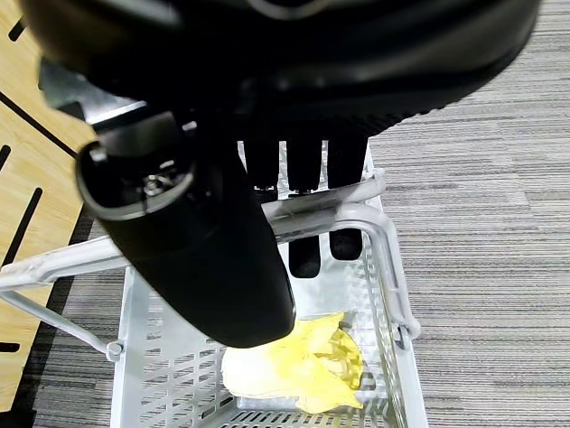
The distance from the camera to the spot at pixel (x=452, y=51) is 1.8 in.
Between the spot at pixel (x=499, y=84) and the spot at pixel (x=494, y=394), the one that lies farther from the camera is the spot at pixel (x=499, y=84).
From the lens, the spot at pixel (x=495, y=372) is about 19.2 in away.
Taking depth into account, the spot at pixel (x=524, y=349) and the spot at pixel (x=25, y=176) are 41.4 in apart.
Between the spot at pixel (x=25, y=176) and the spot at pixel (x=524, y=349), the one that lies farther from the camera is the spot at pixel (x=25, y=176).
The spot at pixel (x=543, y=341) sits 19.6 in from the camera.
